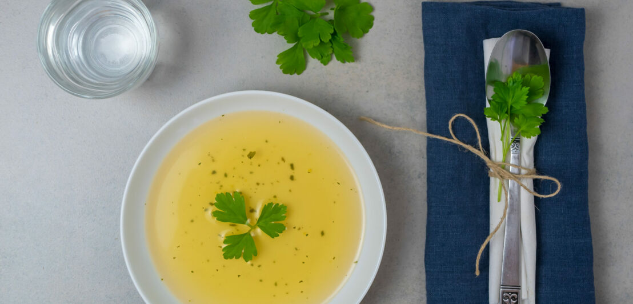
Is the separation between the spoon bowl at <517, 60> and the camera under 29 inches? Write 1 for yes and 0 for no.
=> 1
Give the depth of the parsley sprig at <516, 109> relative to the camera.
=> The parsley sprig at <516, 109> sits about 12.9 inches away.
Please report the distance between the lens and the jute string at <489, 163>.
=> Around 12.9 inches.
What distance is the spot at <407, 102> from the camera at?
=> Roughly 14.3 inches from the viewpoint.
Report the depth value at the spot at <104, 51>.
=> Depth: 14.0 inches.
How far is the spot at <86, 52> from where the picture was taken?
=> Looks like 14.0 inches.
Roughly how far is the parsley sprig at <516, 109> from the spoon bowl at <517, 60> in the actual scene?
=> Approximately 1.4 inches.
